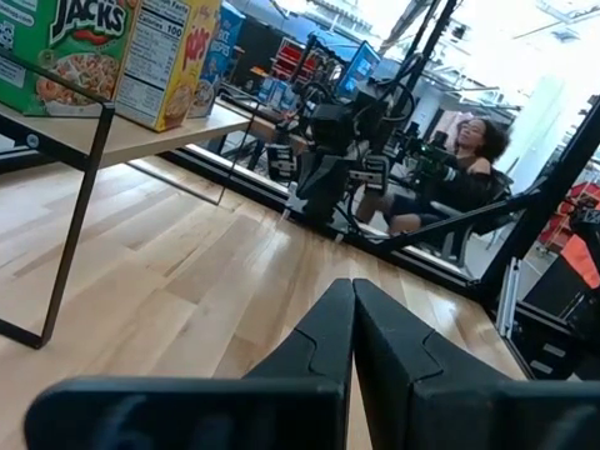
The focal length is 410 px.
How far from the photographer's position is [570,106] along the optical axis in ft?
14.63

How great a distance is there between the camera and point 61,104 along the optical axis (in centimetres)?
27.5

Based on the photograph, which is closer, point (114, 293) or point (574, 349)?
point (114, 293)

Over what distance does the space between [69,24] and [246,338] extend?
11.32 inches

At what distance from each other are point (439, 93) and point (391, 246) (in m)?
4.59

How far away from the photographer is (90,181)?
0.825 ft

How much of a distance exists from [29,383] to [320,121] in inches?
17.41

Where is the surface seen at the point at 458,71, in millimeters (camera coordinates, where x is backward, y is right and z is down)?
(-4680, 1867, -1804)

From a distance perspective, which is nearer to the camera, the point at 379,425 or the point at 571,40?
the point at 379,425

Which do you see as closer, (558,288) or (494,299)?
(494,299)

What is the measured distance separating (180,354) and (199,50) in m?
0.26

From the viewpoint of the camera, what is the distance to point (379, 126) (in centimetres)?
61.6

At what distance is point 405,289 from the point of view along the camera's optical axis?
2.259 feet

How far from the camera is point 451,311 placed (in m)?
0.68

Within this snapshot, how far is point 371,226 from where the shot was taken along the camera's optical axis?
0.81m

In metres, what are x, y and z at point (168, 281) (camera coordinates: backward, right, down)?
(-0.428, -0.137, 0.059)

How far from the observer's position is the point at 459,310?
0.70m
